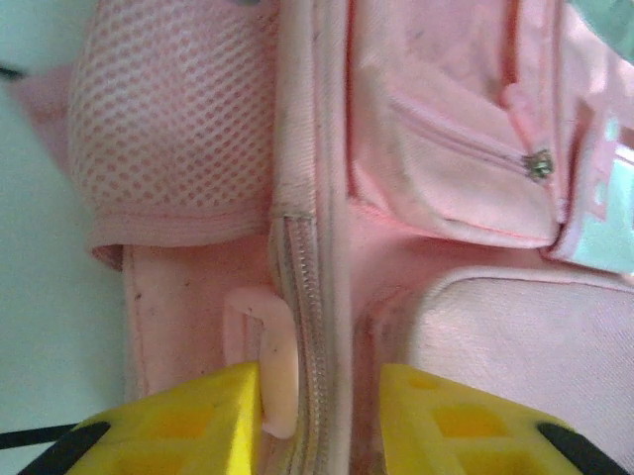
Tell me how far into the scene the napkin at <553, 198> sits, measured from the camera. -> No napkin in view.
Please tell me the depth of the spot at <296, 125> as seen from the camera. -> About 0.096 m.
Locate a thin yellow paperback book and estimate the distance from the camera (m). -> Not in frame.
